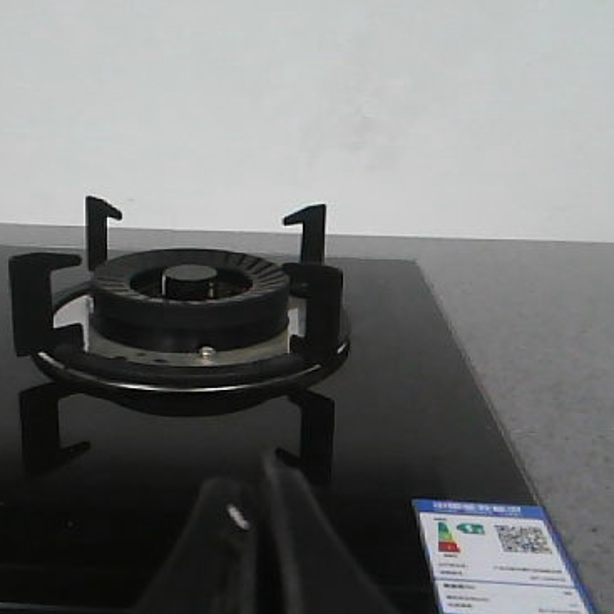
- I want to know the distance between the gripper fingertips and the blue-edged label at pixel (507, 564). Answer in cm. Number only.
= 17.7
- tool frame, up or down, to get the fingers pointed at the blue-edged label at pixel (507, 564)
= down
